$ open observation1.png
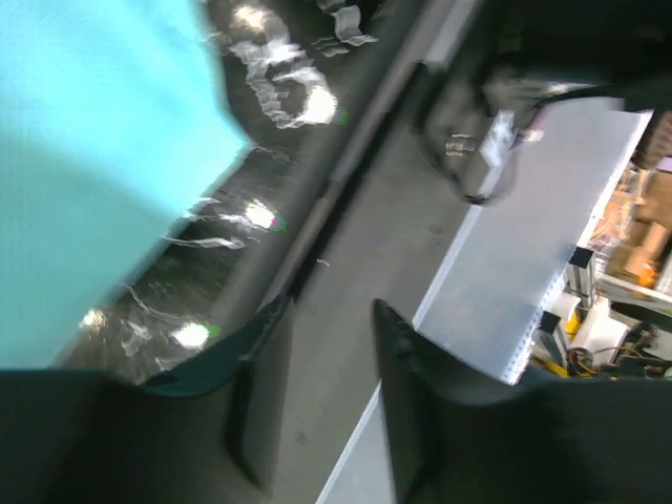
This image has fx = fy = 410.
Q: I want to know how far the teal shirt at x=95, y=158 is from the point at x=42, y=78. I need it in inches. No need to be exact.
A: 1 inch
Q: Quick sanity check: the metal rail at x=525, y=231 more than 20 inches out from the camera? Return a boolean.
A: False
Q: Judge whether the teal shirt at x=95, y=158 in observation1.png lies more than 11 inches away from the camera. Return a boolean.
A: False
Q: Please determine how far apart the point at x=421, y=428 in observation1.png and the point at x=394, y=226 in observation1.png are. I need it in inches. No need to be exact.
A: 7 inches
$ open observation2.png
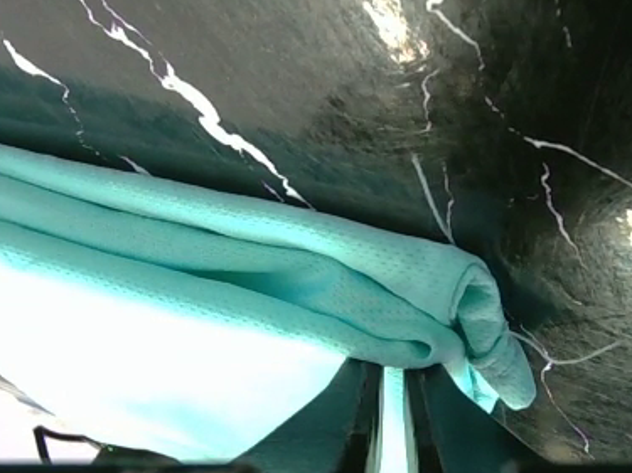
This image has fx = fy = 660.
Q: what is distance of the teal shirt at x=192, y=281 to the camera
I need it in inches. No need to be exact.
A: 6 inches
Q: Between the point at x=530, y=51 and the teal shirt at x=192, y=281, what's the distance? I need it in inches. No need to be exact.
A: 4 inches
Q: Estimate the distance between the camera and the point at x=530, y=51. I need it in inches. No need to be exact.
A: 3 inches
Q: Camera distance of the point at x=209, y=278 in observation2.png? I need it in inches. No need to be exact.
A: 6 inches
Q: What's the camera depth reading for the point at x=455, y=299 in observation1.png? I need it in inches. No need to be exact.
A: 13 inches
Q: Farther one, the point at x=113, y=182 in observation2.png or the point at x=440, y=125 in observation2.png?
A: The point at x=113, y=182 in observation2.png
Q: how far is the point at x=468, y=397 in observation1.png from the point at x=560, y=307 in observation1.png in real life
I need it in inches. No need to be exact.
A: 28 inches
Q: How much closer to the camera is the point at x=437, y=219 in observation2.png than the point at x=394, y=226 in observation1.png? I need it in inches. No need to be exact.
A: 5 inches
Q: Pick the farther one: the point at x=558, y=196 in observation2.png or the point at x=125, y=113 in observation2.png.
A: The point at x=125, y=113 in observation2.png
